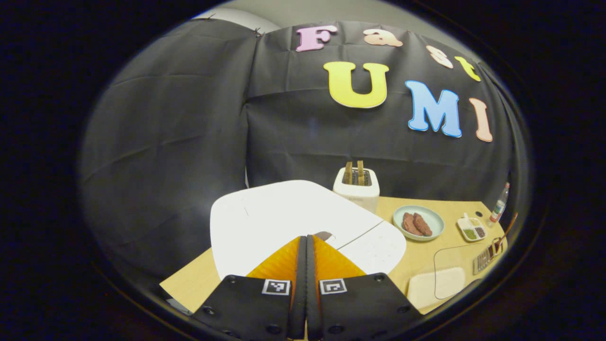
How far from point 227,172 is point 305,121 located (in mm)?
571

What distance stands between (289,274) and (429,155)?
0.800m

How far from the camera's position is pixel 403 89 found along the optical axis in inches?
20.40

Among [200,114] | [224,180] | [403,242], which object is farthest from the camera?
[224,180]

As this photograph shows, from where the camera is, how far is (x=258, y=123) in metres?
0.867

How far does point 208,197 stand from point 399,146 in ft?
3.478

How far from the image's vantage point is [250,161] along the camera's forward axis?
964 mm

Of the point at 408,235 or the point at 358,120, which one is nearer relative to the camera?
the point at 408,235

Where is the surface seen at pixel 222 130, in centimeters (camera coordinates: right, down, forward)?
(-47.1, -27.8, 76.3)

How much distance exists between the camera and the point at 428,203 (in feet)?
1.758

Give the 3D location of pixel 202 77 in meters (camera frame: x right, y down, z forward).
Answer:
(-0.556, -0.591, 0.529)

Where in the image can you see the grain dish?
[471,228]

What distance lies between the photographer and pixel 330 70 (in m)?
0.624

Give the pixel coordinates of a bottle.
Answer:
[499,204]

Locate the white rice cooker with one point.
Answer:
(274, 213)

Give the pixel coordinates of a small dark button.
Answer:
[325, 235]

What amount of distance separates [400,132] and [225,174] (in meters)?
0.993

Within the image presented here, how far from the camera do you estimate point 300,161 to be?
827 mm

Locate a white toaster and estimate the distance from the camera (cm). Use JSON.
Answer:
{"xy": [356, 188], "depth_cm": 41.3}

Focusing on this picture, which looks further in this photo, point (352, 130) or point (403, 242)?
point (352, 130)

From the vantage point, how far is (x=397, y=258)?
10.9cm

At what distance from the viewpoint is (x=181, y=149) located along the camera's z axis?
21.85 inches

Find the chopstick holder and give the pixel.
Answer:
[487, 256]
